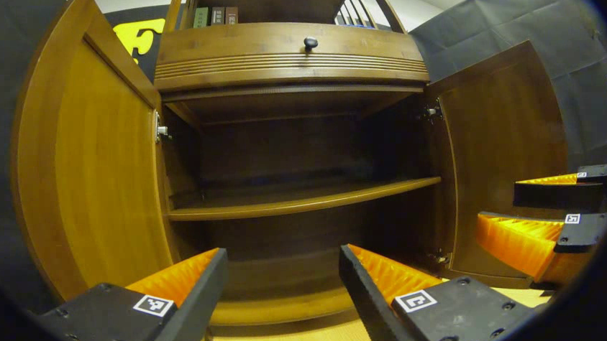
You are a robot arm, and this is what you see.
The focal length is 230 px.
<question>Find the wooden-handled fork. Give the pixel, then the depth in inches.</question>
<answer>There isn't a wooden-handled fork in this view.</answer>
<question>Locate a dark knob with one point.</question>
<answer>x=311, y=43</answer>
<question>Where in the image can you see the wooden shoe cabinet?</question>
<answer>x=291, y=66</answer>
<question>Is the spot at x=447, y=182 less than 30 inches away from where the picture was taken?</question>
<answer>yes</answer>
